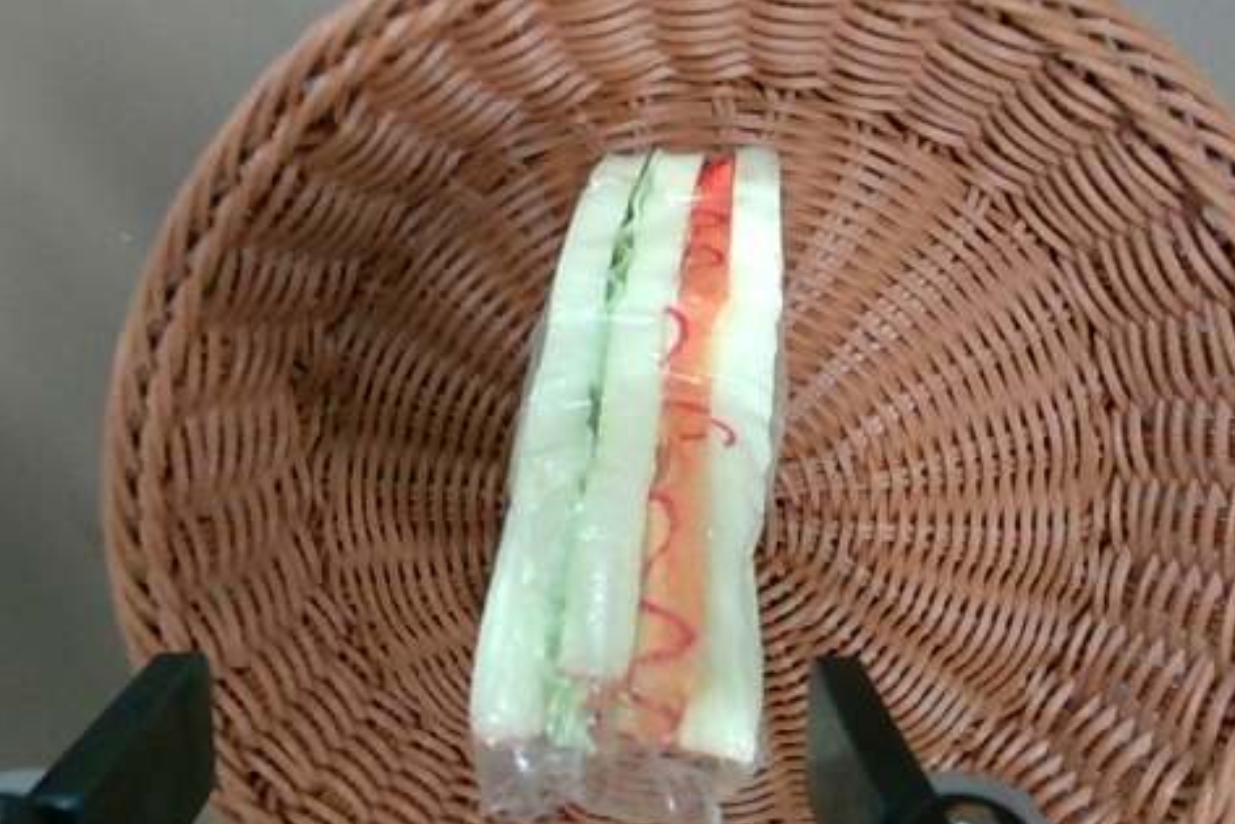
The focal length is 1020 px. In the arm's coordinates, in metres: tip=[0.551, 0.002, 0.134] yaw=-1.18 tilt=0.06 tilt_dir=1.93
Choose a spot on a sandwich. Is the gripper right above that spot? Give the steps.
Sandwich: at (639, 480)
Going straight down, the gripper lands at: (522, 655)
Gap right in the image ≈ 0.019 m
Gap up in the image ≈ 0.022 m
Image right, in the arm's axes = (cos(yaw), sin(yaw)) = (cos(-1.18), sin(-1.18)) = (0.381, -0.925)
Image up, in the arm's axes = (-sin(yaw), cos(yaw)) = (0.925, 0.381)
Move = gap right × image right + gap up × image up = 0.019 × (0.381, -0.925) + 0.022 × (0.925, 0.381) = (0.028, -0.009) m
Goal = tip + move = (0.551, 0.002) + (0.028, -0.009) = (0.579, -0.007) m
Distance to move = √(0.028² + (-0.009)²) = 0.029 m
Lined up (within 0.02 m)? 0.029 ≥ 0.02, so no
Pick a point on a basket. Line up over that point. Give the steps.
Basket: at (1058, 385)
Going straight down, the gripper lands at: (522, 655)
Gap right in the image ≈ 0.130 m
Gap up in the image ≈ 0.022 m
Image right, in the arm's axes = (cos(yaw), sin(yaw)) = (cos(-1.18), sin(-1.18)) = (0.381, -0.925)
Image up, in the arm's axes = (-sin(yaw), cos(yaw)) = (0.925, 0.381)
Move = gap right × image right + gap up × image up = 0.130 × (0.381, -0.925) + 0.022 × (0.925, 0.381) = (0.070, -0.112) m
Goal = tip + move = (0.551, 0.002) + (0.070, -0.112) = (0.621, -0.110) m
Distance to move = √(0.070² + (-0.112)²) = 0.132 m
Lined up before moving (within 0.02 m)? 0.132 ≥ 0.02, so no
